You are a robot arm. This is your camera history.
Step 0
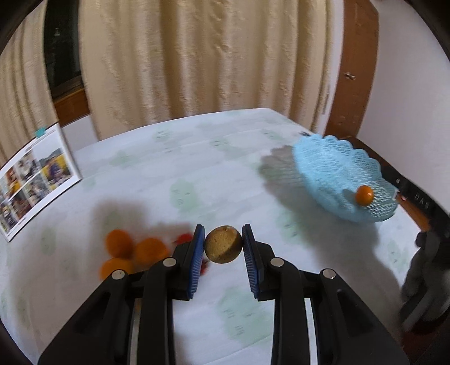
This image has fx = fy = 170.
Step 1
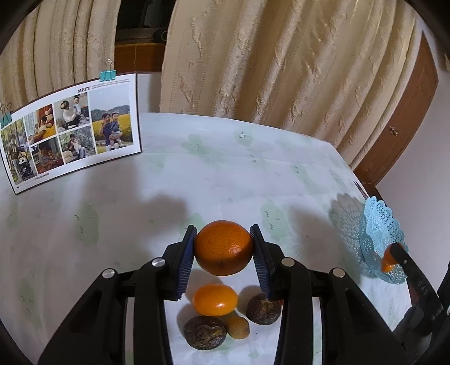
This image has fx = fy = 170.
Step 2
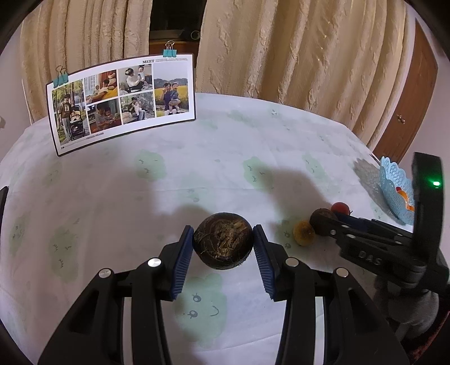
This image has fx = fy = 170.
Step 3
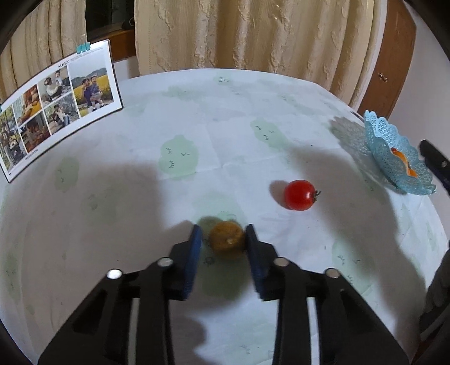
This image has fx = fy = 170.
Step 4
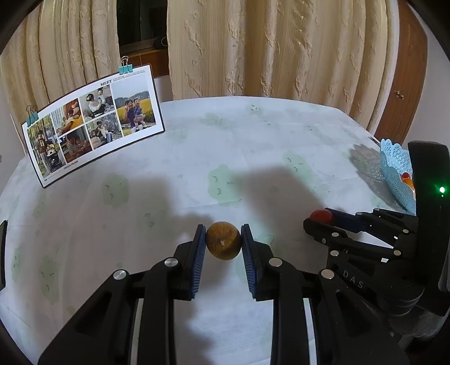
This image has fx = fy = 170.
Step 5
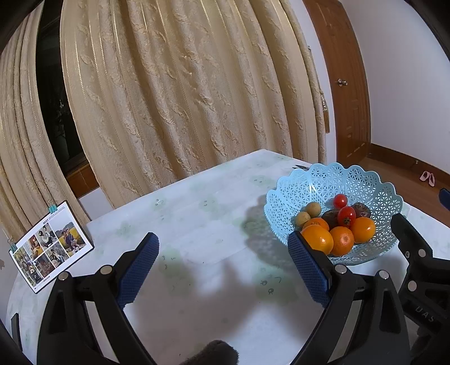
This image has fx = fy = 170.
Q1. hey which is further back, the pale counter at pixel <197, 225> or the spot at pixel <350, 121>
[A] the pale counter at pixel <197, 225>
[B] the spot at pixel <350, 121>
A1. B

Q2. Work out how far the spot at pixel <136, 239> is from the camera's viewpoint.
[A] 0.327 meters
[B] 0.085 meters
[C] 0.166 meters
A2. A

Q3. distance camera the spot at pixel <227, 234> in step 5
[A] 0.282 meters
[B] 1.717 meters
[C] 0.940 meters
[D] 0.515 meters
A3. A

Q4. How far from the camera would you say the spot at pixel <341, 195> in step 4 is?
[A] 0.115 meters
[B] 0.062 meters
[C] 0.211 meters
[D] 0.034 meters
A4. C

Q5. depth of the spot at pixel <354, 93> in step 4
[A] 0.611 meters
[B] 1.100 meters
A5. A

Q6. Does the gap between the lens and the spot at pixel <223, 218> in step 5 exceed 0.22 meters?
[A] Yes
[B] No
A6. A

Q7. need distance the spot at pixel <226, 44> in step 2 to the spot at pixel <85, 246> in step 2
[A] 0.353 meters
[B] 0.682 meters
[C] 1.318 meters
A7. B

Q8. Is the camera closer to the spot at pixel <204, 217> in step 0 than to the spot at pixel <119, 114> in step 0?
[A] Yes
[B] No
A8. A

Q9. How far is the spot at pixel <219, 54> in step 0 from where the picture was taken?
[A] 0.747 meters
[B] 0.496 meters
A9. B

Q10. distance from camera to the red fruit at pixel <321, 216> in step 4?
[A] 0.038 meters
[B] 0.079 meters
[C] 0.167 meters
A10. C

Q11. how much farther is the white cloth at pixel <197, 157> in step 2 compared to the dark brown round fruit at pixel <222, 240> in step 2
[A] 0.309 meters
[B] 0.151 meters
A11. B

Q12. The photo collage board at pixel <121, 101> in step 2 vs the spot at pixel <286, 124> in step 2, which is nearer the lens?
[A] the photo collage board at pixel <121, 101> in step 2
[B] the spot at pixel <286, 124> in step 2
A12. A

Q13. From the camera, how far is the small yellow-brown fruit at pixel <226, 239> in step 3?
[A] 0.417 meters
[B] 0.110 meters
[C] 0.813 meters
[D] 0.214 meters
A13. B

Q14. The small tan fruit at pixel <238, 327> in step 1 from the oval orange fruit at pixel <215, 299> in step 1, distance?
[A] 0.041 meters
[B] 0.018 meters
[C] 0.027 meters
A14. A

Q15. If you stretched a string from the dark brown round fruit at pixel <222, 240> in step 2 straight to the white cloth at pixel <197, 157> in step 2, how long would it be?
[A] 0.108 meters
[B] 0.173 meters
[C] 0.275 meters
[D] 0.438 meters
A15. B

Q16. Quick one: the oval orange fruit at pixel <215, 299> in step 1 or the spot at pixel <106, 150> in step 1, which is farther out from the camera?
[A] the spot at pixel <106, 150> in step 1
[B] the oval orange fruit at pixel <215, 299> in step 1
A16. A

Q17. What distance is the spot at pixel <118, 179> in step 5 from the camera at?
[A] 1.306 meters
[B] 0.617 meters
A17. B

